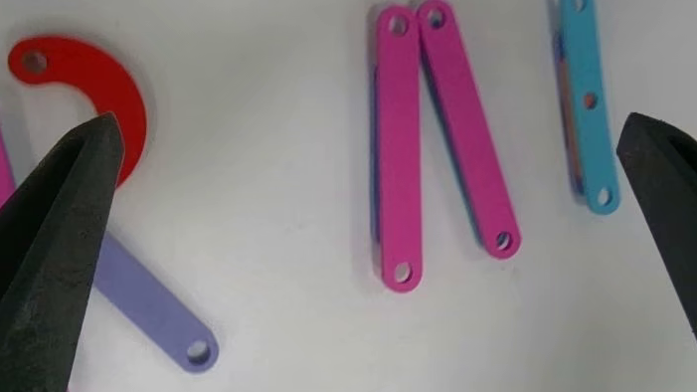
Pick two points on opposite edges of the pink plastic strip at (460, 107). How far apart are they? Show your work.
True size ≈ 12.9 cm
Opposite edges: (429, 1), (505, 258)
Apparent size = √((505 - 429)² + (258 - 1)²) = 268 px
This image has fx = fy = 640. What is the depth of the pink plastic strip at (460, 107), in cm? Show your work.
Distance = focal length × true size / apparent size = 640 × 12.9 / 268 = 30.8 cm
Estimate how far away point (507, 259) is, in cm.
31.5
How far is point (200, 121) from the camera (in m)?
0.27
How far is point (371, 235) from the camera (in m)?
0.30
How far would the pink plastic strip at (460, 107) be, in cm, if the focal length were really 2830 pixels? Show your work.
Distance = focal length × true size / apparent size = 2830 × 12.9 / 268 = 136.2 cm
